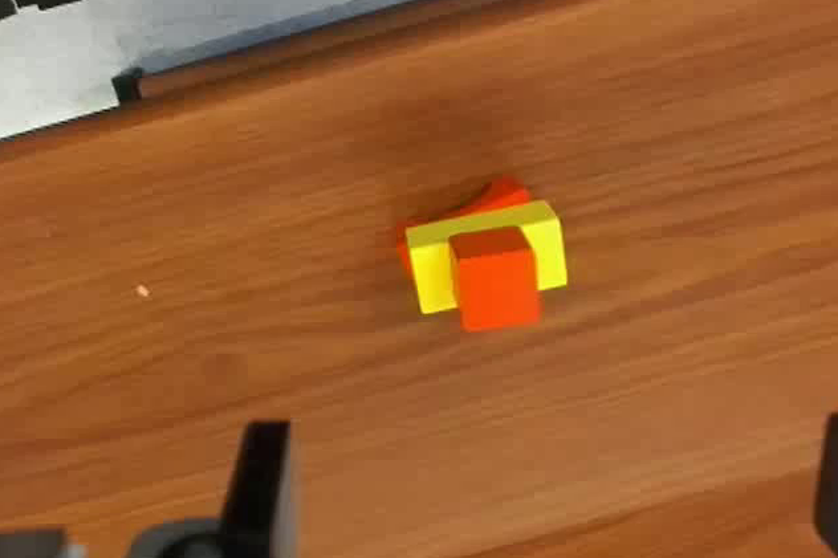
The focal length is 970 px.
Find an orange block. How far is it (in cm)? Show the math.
Location: (493, 265)
Endpoints: (489, 231), (502, 328)
Apparent span = √((502 - 489)² + (328 - 231)²) = 98 px
True span ≈ 3.8 cm
Distance from the camera = focal length × true span / apparent span = 970 × 3.8 / 98 = 37.6 cm
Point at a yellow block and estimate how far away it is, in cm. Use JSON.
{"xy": [535, 219], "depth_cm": 38.9}
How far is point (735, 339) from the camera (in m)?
0.471
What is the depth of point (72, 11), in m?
1.094
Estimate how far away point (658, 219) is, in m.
0.444
